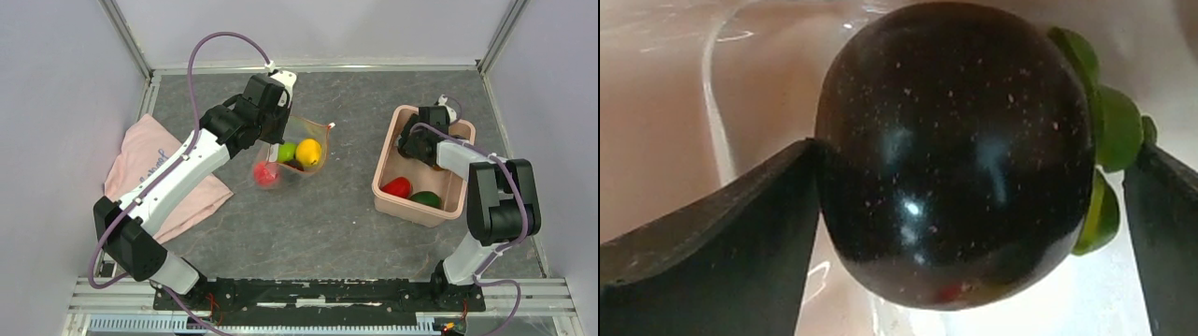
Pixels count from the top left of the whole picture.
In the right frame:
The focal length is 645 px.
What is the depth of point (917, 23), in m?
0.129
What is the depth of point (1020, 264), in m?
0.123
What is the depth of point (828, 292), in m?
0.197
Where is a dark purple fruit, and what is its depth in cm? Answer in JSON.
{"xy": [946, 150], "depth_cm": 11.7}
